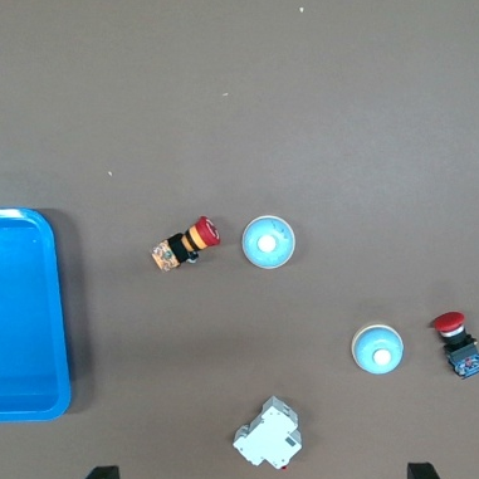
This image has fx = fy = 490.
Input: From the camera, how far is the blue tray?
Output: 57.9 cm.
Input: Let's figure out how wide the white breaker is.
Output: 8.4 cm.
Input: In this picture, how far from the camera is the white breaker?
Output: 60.6 cm.
